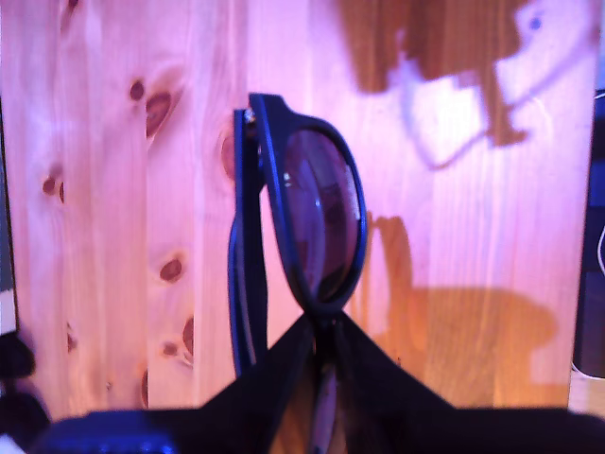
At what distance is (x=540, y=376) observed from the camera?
10.57 inches

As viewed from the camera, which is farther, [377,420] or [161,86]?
[161,86]

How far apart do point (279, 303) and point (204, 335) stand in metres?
0.075

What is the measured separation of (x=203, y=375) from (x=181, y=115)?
21.3cm

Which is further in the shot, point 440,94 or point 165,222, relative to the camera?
point 165,222

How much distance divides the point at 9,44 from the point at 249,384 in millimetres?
463

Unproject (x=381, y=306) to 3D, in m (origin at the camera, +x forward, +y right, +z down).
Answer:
(0.300, 0.051, 0.052)

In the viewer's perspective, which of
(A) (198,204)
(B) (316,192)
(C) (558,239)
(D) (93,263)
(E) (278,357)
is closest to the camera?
(E) (278,357)

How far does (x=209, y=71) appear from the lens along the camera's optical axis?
1.089 ft

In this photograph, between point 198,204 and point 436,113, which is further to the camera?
point 198,204

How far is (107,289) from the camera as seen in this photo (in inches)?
15.15

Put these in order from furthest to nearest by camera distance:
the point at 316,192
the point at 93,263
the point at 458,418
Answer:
the point at 93,263
the point at 316,192
the point at 458,418

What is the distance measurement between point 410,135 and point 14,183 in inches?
14.74

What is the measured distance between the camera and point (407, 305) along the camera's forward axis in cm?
29.4

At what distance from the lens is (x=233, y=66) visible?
32.4cm

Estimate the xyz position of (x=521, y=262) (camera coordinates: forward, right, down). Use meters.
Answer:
(0.267, 0.132, 0.019)

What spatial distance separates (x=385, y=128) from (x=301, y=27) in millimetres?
95

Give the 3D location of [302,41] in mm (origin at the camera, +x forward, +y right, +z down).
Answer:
(304, -5, -135)

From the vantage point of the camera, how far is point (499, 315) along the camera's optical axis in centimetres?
27.4

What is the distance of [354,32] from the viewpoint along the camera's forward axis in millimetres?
291

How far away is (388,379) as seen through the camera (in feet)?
0.292

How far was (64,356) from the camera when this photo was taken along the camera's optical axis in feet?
1.344

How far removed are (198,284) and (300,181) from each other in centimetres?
25.7
